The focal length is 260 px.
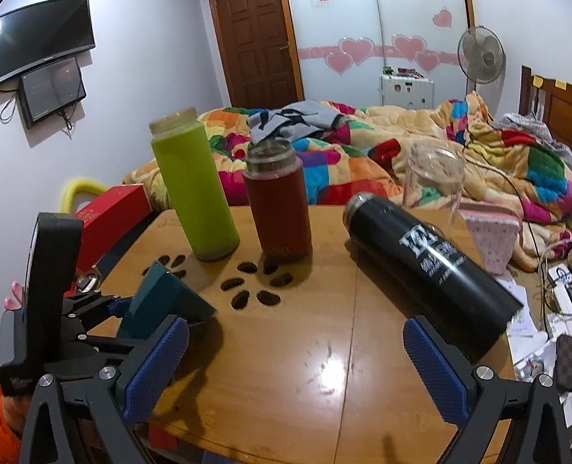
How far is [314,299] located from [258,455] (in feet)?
0.510

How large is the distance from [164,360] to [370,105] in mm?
2298

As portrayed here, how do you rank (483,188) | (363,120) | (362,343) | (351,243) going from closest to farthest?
(362,343)
(351,243)
(483,188)
(363,120)

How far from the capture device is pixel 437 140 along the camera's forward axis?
66.9cm

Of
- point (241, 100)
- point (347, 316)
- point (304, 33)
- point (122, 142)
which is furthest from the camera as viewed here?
point (241, 100)

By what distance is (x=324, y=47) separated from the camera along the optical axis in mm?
1697

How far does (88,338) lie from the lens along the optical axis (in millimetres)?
121

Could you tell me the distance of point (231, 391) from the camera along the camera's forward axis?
17.7 centimetres

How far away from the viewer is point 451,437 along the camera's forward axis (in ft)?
0.363

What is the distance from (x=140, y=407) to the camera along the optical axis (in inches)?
2.37

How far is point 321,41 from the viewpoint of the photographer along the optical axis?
5.467 ft

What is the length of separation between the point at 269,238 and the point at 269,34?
2.819 metres

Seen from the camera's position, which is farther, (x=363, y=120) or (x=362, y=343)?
(x=363, y=120)

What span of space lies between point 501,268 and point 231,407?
564 mm

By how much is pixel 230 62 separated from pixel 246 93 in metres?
0.434

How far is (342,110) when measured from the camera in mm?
1073

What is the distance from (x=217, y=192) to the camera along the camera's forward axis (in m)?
0.284

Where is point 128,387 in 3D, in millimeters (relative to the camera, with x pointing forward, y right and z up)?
(59, -51, -49)

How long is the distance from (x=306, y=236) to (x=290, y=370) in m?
0.145

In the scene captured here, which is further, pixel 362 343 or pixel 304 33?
pixel 304 33

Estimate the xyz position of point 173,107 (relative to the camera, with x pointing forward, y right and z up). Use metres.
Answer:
(1.870, -0.971, 1.092)

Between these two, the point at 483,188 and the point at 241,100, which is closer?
the point at 483,188

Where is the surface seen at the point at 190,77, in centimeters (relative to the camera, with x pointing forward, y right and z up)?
(203.7, -93.3, 152.0)
